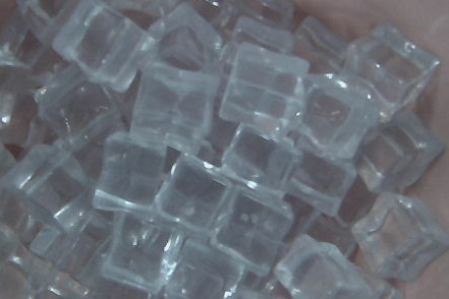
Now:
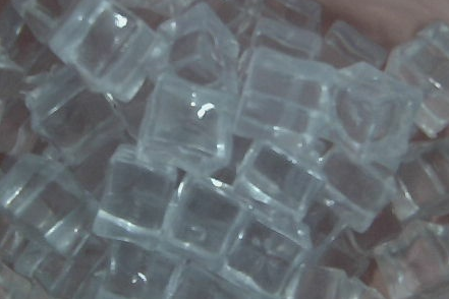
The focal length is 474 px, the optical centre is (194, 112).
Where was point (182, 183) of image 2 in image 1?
[174, 165]
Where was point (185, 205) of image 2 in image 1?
[176, 183]
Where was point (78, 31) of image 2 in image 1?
[77, 32]
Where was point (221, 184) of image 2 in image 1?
[209, 165]
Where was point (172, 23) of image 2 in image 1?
[161, 23]
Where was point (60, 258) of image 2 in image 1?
[68, 239]
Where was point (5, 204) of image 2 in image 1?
[19, 187]
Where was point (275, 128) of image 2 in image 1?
[256, 113]
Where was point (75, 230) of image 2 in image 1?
[80, 213]
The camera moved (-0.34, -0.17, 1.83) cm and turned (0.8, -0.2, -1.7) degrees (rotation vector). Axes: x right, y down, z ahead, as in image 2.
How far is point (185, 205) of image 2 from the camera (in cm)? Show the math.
Same point in image 1: (176, 183)
Lens distortion: small
Corrected for the turn = (176, 183) rotated by (-0.8, 0.2, 1.7) degrees = (175, 189)
Shift in y = 189 - 205 = -16 px
Pixels from centre = 189 - 112 = 77 px
Depth = (focal length · move down - pixels from centre · move ahead) / shift = (474 · (-0.17) - 77 · 1.83) / (-16) = (-80.58 - 140.91) / (-16) = -221.49 / (-16) = 13.8 cm
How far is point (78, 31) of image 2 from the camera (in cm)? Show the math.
Same point in image 1: (77, 32)
Lens distortion: small
Corrected for the turn = (77, 32) rotated by (-0.8, 0.2, 1.7) degrees = (81, 35)
Shift in y = 35 - 31 = 4 px, too small to triangulate
Depth ≈ 13.3 cm
